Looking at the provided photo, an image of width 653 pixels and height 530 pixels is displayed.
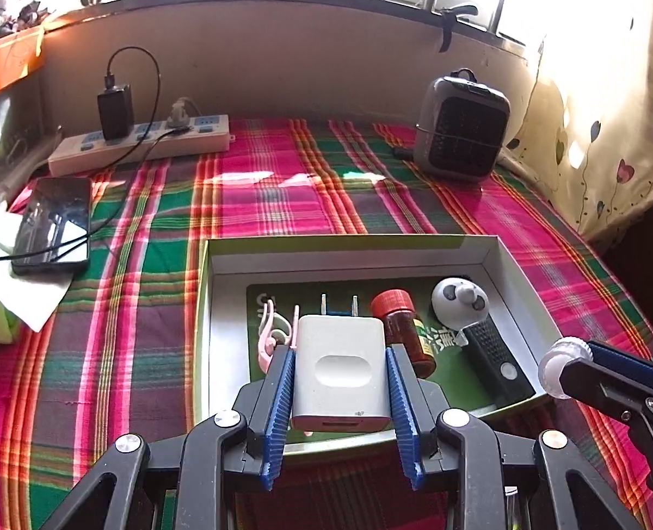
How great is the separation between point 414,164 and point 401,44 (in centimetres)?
23.5

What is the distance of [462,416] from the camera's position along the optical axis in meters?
0.076

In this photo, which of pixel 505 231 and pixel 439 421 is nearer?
pixel 439 421

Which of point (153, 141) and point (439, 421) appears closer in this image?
point (439, 421)

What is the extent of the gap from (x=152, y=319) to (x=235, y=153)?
0.846 feet

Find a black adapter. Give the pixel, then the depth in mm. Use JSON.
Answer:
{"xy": [115, 113], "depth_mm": 327}

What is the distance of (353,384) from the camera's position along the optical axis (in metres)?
0.104

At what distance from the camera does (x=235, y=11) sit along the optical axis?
39.1cm

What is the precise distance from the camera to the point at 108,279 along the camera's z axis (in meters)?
0.226

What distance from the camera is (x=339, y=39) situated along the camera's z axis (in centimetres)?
44.9

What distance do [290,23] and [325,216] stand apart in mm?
349

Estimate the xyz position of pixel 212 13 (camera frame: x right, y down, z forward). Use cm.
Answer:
(-17.9, -38.6, 38.6)

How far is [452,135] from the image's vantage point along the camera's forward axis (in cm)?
37.2

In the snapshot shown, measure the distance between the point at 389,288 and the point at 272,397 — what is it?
18.2 cm

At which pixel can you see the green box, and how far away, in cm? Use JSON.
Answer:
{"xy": [517, 273], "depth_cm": 24.5}

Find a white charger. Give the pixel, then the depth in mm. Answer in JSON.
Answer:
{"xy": [340, 368], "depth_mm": 108}

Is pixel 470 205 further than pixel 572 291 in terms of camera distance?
Yes

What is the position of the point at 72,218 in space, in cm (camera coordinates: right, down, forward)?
(-24.4, -4.5, 25.1)

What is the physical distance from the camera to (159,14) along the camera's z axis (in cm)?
36.5

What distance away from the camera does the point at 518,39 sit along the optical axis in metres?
0.474
